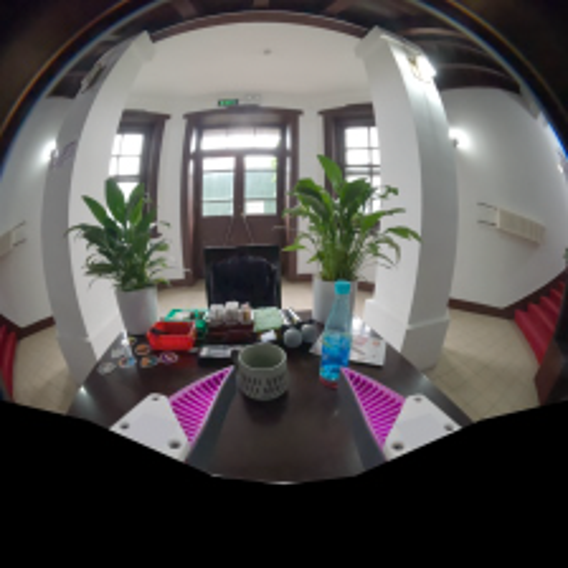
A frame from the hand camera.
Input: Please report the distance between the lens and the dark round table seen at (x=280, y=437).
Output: The camera is 32 centimetres from the dark round table seen at (x=280, y=437).
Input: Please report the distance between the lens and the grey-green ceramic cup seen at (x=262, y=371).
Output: The camera is 38 centimetres from the grey-green ceramic cup seen at (x=262, y=371).
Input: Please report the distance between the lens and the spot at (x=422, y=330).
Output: The camera is 126 centimetres from the spot at (x=422, y=330).
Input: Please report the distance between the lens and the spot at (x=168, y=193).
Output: The camera is 329 centimetres from the spot at (x=168, y=193).
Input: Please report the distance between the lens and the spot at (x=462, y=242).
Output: The camera is 239 centimetres from the spot at (x=462, y=242).
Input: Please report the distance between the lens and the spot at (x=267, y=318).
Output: The camera is 75 centimetres from the spot at (x=267, y=318).
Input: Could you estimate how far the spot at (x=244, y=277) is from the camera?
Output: I'd estimate 125 centimetres.
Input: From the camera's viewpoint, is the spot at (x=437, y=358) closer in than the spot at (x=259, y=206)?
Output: yes
